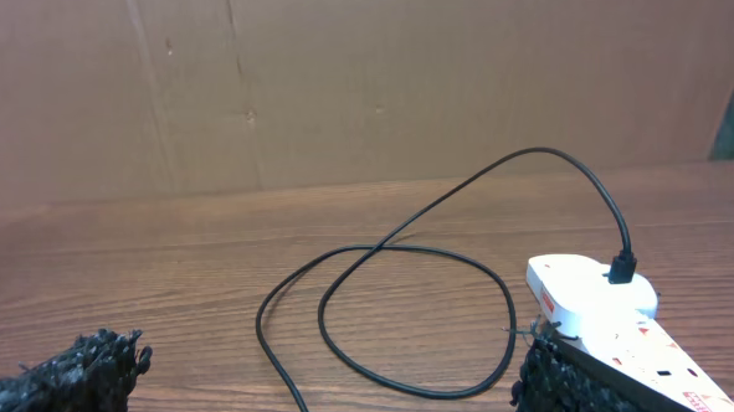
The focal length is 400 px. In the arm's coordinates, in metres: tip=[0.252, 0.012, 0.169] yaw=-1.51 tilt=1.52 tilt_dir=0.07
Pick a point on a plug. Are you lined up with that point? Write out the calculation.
Plug: pixel (621, 269)
Going straight down, the gripper lands: below the picture
Offset right in the picture ≈ 0.191 m
Offset up in the picture ≈ 0.163 m
Picture right, in the arm's axes = (cos(yaw), sin(yaw)) = (cos(-1.51), sin(-1.51)) = (0.061, -0.998)
Picture up, in the arm's axes = (-sin(yaw), cos(yaw)) = (0.998, 0.061)
Move = offset right · picture right + offset up · picture up = 0.191 · (0.061, -0.998) + 0.163 · (0.998, 0.061) = (0.174, -0.181) m
Target = tip + move = (0.252, 0.012) + (0.174, -0.181) = (0.426, -0.169) m
Length of the move = √(0.174² + (-0.181)²) = 0.251 m
Lined up (within 0.02 m)? 0.251 ≥ 0.02, so no
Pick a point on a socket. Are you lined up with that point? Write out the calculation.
Socket: pixel (585, 299)
Going straight down, the gripper lands: below the picture
Offset right in the picture ≈ 0.166 m
Offset up in the picture ≈ 0.155 m
Picture right, in the arm's axes = (cos(yaw), sin(yaw)) = (cos(-1.51), sin(-1.51)) = (0.061, -0.998)
Picture up, in the arm's axes = (-sin(yaw), cos(yaw)) = (0.998, 0.061)
Move = offset right · picture right + offset up · picture up = 0.166 · (0.061, -0.998) + 0.155 · (0.998, 0.061) = (0.165, -0.156) m
Target = tip + move = (0.252, 0.012) + (0.165, -0.156) = (0.417, -0.144) m
Length of the move = √(0.165² + (-0.156)²) = 0.227 m
Lined up (within 0.02 m)? 0.227 ≥ 0.02, so no
